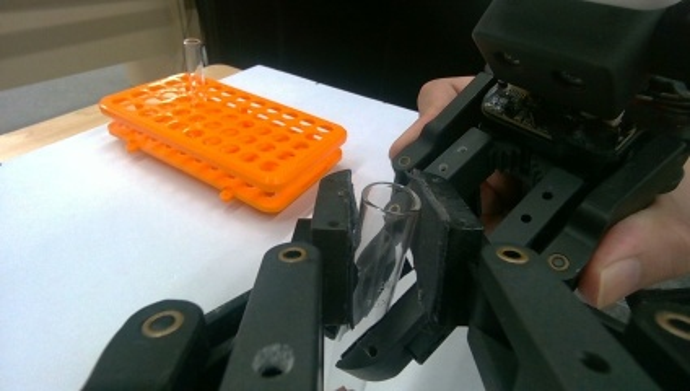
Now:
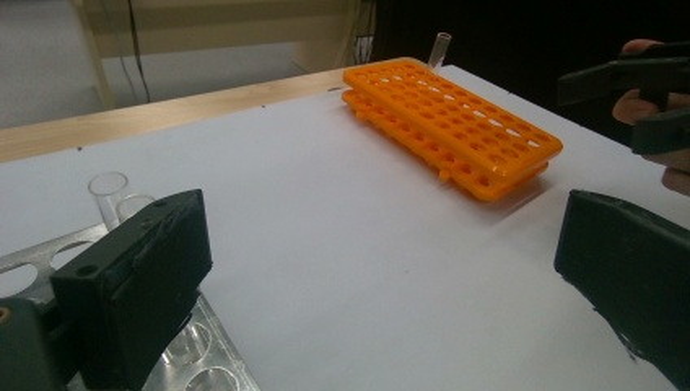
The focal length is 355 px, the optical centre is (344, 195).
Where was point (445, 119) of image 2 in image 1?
[217, 133]
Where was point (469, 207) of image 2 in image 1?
[260, 223]
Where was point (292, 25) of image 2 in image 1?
[108, 46]
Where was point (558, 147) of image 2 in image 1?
[342, 134]
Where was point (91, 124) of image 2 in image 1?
out of view
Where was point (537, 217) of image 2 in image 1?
hidden
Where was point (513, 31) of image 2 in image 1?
[334, 18]
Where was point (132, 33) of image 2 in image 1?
out of view
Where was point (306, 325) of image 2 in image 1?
out of view
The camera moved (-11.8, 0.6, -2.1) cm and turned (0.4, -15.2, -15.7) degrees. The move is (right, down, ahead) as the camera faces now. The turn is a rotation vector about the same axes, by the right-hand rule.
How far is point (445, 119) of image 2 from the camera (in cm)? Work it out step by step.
In image 1: (217, 133)
Lens distortion: small
Corrected for the turn = (217, 133) rotated by (-0.4, 15.2, 15.7) degrees = (335, 121)
Shift in x = 335 - 445 = -110 px
Pixels from centre = 335 - 344 = -9 px
Depth = (focal length * move right - pixels from centre * move ahead) / shift = (355 * (-11.8) - (-9) * (-2.1)) / (-110) = (-4189 - 18.9) / (-110) = -4207.9 / (-110) = 38.3 cm
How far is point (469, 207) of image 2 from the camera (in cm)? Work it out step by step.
In image 1: (260, 223)
Lens distortion: small
Corrected for the turn = (260, 223) rotated by (-0.4, 15.2, 15.7) degrees = (350, 214)
Shift in x = 350 - 469 = -119 px
Pixels from centre = 350 - 344 = 6 px
Depth = (focal length * move right - pixels from centre * move ahead) / shift = (355 * (-11.8) - 6 * (-2.1)) / (-119) = (-4189 - (-12.6)) / (-119) = -4176.4 / (-119) = 35.1 cm
